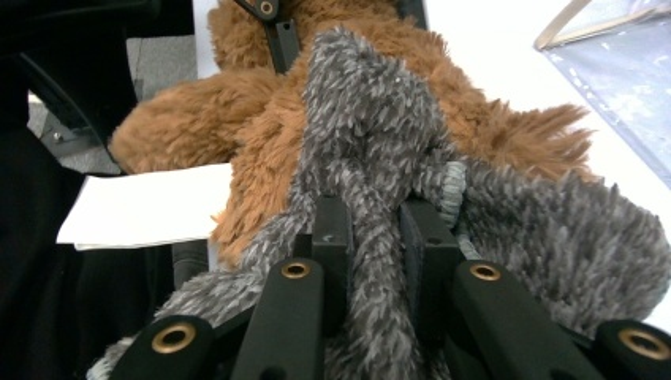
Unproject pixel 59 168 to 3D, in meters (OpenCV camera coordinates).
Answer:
(-0.239, -0.019, 0.296)

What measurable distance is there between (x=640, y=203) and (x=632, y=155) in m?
0.039

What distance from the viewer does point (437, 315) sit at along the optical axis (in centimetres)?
7.4

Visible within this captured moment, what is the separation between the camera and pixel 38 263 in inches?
8.98

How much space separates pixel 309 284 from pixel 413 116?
2.07 inches

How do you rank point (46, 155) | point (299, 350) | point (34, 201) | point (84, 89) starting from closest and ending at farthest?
point (299, 350)
point (34, 201)
point (46, 155)
point (84, 89)

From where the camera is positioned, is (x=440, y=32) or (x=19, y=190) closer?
(x=19, y=190)

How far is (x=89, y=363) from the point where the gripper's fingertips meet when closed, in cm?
24.0

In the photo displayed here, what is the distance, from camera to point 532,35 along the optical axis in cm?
31.3

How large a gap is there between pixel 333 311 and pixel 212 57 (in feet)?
1.063

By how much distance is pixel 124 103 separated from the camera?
0.444 metres

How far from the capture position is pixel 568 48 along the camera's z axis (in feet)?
0.980

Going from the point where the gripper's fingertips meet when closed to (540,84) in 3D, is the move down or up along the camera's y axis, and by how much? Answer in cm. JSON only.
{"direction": "up", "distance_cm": 9.3}

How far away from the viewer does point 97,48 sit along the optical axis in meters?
0.374

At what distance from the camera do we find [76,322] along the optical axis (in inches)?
9.25

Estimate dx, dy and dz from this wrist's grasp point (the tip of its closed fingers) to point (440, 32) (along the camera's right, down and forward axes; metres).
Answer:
(0.091, -0.156, 0.213)

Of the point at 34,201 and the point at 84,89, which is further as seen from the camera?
the point at 84,89

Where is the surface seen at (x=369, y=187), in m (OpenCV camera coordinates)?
(0.009, -0.001, 0.091)

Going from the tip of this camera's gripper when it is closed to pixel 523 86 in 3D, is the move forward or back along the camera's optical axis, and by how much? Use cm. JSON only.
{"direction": "forward", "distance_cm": 16.7}

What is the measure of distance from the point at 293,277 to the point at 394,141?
0.046 meters

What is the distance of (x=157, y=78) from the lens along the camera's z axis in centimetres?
138.4

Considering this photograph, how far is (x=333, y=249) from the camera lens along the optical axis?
71 millimetres

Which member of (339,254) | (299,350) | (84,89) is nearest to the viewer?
(299,350)

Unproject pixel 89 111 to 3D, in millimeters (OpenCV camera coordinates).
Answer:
(-313, -100, 434)

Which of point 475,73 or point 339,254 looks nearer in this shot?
point 339,254

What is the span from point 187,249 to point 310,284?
0.880 ft

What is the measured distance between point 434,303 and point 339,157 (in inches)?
1.73
